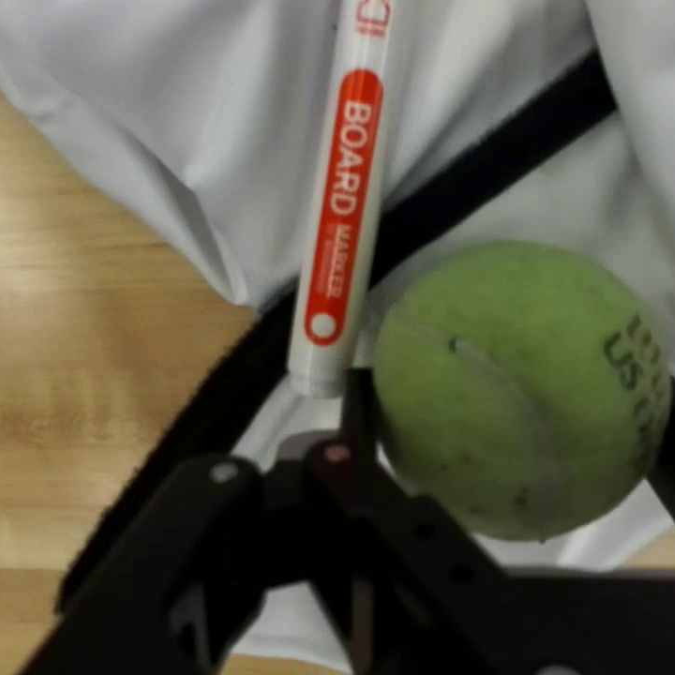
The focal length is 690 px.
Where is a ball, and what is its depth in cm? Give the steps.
Pixel: (522, 369)
Edge pixels: (503, 241), (541, 540)
Size in the image = √((541 - 503)² + (540 - 241)²) = 301 px
Actual size ≈ 5.9 cm
Depth = focal length × actual size / size in the image = 690 × 5.9 / 301 = 13.5 cm
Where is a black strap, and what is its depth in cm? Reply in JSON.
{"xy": [501, 162], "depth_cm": 15.4}
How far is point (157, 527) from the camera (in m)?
0.098
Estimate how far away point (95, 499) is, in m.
0.213
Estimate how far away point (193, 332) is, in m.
0.186
